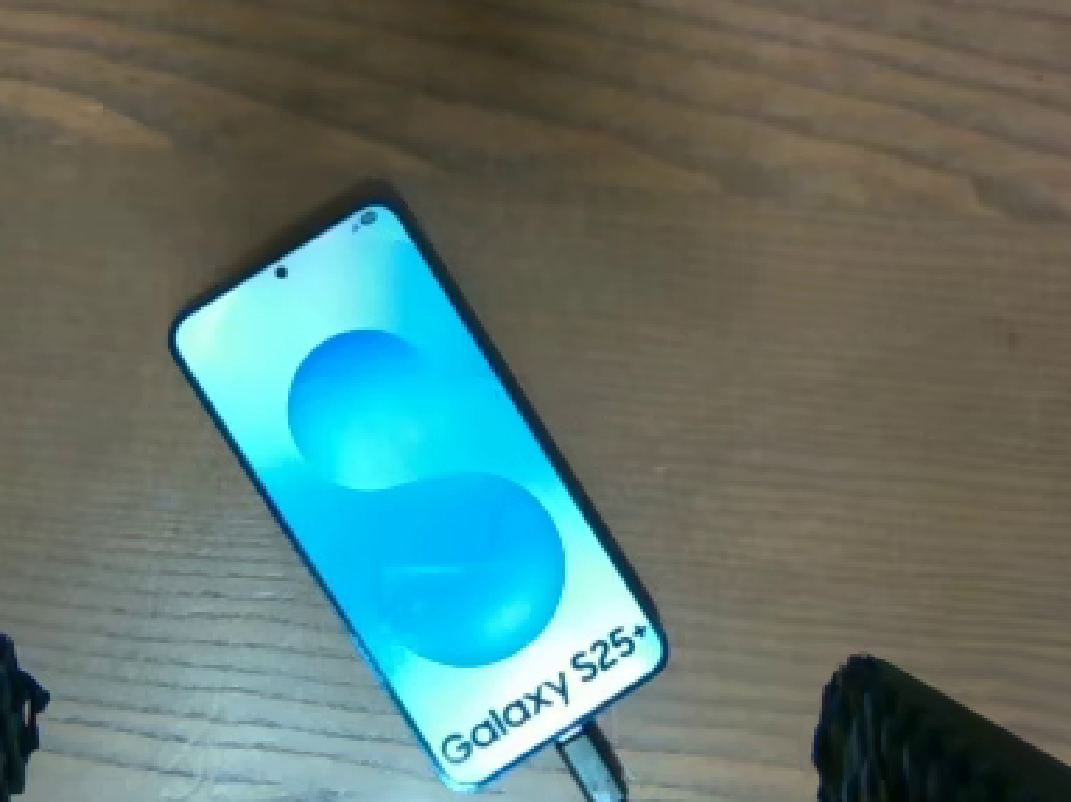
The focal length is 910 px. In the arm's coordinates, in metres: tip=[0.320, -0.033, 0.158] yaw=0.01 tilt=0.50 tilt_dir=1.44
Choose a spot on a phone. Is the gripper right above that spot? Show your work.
Phone: pixel (418, 526)
Spot straight below the gripper: (374, 534)
Error right in the picture ≈ 0.012 m
Error up in the picture ≈ 0.003 m
Picture right, in the arm's axes = (cos(yaw), sin(yaw)) = (cos(0.01), sin(0.01)) = (1.000, 0.010)
Picture up, in the arm's axes = (-sin(yaw), cos(yaw)) = (-0.010, 1.000)
Move = error right × picture right + error up × picture up = 0.012 × (1.000, 0.010) + 0.003 × (-0.010, 1.000) = (0.012, 0.003) m
Goal = tip + move = (0.320, -0.033) + (0.012, 0.003) = (0.332, -0.030) m
Distance to move = √(0.012² + 0.003²) = 0.012 m
Lined up (within 0.02 m)? 0.012 < 0.02, so yes
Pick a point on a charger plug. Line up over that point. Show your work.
Charger plug: pixel (594, 778)
Spot straight below the gripper: (374, 534)
Error right in the picture ≈ 0.064 m
Error up in the picture ≈ -0.071 m
Picture right, in the arm's axes = (cos(yaw), sin(yaw)) = (cos(0.01), sin(0.01)) = (1.000, 0.010)
Picture up, in the arm's axes = (-sin(yaw), cos(yaw)) = (-0.010, 1.000)
Move = error right × picture right + error up × picture up = 0.064 × (1.000, 0.010) + (-0.071) × (-0.010, 1.000) = (0.065, -0.070) m
Goal = tip + move = (0.320, -0.033) + (0.065, -0.070) = (0.385, -0.103) m
Distance to move = √(0.065² + (-0.070)²) = 0.096 m
Lined up already (within 0.02 m)? 0.096 ≥ 0.02, so no
